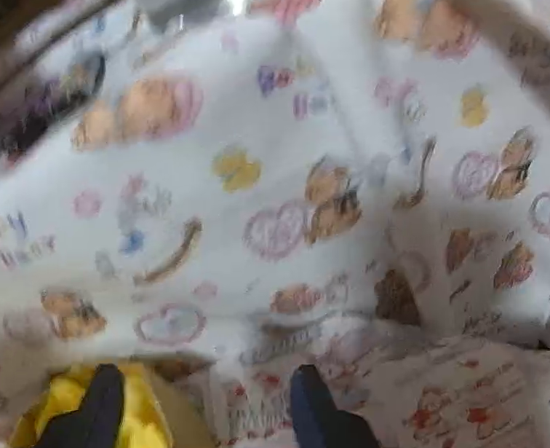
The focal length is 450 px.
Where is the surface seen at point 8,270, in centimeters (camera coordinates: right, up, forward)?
(-11.1, -1.8, 16.3)

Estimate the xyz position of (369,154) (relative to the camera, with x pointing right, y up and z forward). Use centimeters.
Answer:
(3.4, 2.5, 15.5)

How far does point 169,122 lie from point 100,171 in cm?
3.1

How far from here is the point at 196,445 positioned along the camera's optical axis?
0.160m

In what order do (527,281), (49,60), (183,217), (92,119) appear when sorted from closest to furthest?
(92,119) → (183,217) → (49,60) → (527,281)

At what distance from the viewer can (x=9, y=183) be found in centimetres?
15.0

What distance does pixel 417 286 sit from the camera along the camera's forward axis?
0.188 metres

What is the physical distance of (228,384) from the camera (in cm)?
21.2

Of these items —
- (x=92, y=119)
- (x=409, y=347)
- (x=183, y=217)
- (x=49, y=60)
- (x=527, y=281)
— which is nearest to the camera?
(x=92, y=119)

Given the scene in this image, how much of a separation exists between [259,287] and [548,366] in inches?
5.23

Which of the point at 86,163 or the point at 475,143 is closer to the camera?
the point at 86,163

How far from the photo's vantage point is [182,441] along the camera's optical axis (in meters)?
0.154

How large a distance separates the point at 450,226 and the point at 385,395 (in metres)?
0.085

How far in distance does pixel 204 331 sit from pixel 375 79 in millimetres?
141

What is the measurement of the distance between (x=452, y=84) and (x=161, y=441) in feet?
0.596

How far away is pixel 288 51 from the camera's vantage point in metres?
0.145

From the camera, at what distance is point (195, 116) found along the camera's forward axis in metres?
0.148

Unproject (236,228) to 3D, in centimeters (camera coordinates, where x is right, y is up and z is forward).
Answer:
(-1.5, -0.2, 17.6)

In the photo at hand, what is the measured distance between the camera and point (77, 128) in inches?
5.76

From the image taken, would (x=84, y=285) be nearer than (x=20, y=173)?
No

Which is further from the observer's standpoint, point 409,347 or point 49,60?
point 49,60

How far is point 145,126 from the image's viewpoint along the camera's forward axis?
14.6 centimetres

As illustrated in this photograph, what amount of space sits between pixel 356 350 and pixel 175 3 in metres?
0.180
